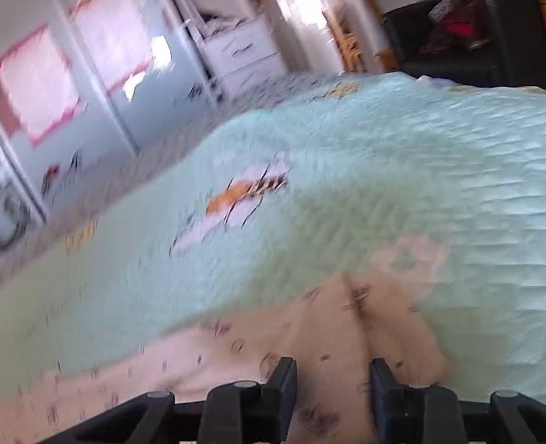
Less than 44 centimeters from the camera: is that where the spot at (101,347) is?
yes
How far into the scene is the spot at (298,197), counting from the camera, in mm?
331 millimeters
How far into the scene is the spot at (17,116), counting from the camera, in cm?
196.8 centimeters
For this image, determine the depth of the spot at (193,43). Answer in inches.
82.4 inches
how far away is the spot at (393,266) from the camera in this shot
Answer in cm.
20.3 centimeters
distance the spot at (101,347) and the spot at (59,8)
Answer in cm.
233.9 centimeters
